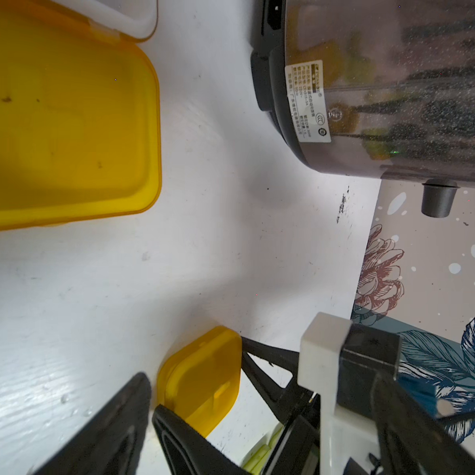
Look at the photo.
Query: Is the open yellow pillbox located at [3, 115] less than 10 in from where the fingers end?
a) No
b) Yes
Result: b
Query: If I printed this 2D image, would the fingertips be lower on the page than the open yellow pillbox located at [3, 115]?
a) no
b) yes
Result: b
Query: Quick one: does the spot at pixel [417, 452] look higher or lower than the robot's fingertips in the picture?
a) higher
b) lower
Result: b
